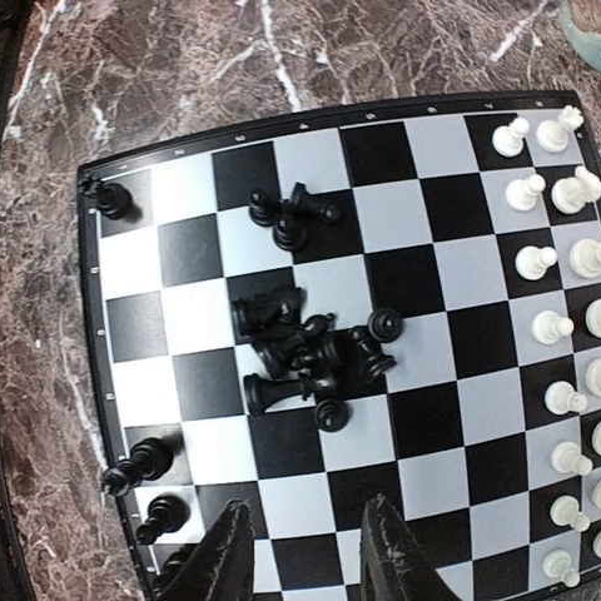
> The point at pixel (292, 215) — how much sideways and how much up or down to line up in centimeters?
left by 0.7 cm and up by 4.1 cm
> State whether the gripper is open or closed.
The gripper is open.
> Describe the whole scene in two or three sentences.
A chessboard with a black border lies on a brown marbled surface with white veins. White pieces stand in rows along the right side, while a number of black pieces are jumbled together near the middle and a few others stand along the left edge. Two dark gripper fingers reach in from the bottom of the picture.
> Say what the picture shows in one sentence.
It shows a chessboard seen from above, with white pieces lined up on the right and black pieces partly heaped in the middle.
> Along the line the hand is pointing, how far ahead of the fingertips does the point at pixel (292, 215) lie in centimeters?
12.0 cm
